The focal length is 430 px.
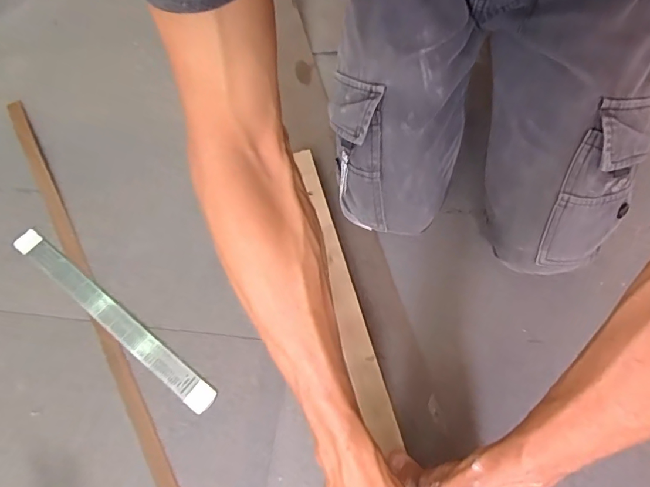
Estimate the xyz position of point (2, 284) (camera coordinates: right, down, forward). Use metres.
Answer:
(-0.396, 0.051, 0.553)

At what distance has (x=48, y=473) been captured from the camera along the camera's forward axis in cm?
44.3

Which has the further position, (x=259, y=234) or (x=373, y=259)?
(x=373, y=259)

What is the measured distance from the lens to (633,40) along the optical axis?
0.381 metres

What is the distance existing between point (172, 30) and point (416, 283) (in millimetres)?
395

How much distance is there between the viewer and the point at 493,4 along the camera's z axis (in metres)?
0.413

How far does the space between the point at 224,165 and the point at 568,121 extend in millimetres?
325

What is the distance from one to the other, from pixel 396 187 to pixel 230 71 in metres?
0.266

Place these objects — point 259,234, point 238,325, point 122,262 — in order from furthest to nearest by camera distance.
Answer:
point 122,262
point 238,325
point 259,234

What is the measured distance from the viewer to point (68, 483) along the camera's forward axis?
1.432ft

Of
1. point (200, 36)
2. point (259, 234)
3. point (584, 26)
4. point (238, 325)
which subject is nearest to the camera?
point (200, 36)

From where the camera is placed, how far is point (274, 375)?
19.26 inches

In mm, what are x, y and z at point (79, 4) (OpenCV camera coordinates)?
(-430, -420, 796)

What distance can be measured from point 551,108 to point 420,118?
0.125 m

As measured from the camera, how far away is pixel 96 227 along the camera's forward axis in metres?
0.595

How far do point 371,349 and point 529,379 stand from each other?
179 millimetres

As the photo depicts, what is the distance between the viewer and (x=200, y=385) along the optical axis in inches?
18.91

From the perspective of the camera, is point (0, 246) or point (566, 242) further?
point (0, 246)

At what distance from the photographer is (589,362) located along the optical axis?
0.784ft

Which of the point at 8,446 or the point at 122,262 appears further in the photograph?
the point at 122,262

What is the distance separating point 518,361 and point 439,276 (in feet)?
0.445

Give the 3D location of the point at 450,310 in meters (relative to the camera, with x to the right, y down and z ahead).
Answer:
(0.153, 0.082, 0.518)

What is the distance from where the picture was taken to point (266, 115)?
10.79 inches
